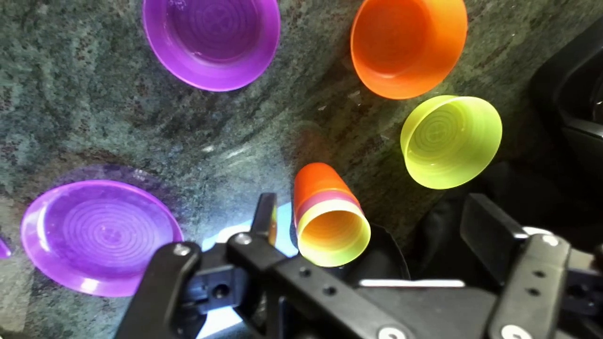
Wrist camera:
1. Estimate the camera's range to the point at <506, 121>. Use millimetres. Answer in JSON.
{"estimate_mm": 460}
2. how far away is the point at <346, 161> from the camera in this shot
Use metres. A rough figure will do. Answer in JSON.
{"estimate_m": 0.45}
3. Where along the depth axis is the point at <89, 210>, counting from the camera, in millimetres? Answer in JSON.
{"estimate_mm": 429}
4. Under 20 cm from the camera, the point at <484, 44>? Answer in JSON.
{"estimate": false}
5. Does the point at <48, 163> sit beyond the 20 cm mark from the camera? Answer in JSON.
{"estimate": true}
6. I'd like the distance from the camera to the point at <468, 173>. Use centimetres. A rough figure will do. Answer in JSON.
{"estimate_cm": 44}
